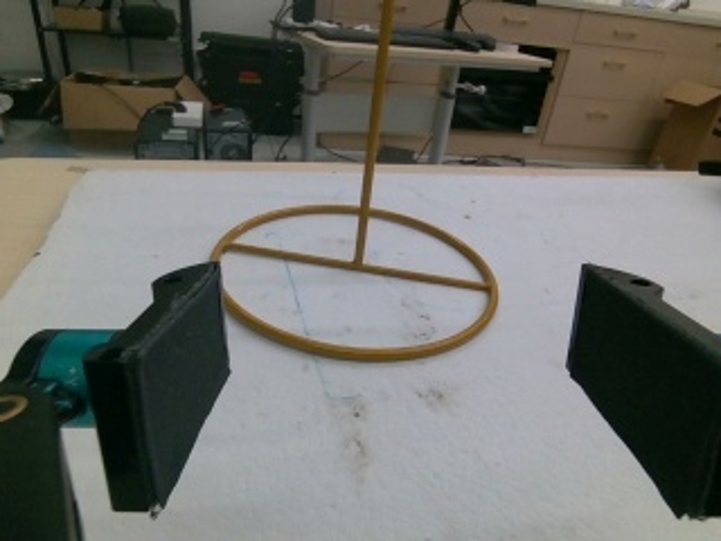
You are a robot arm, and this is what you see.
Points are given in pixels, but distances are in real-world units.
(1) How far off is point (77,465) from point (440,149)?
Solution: about 196.6cm
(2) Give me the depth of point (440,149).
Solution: about 199.1cm
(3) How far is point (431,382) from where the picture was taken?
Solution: about 20.8cm
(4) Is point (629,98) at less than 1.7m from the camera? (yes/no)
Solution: no
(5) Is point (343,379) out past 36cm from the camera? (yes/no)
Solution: no
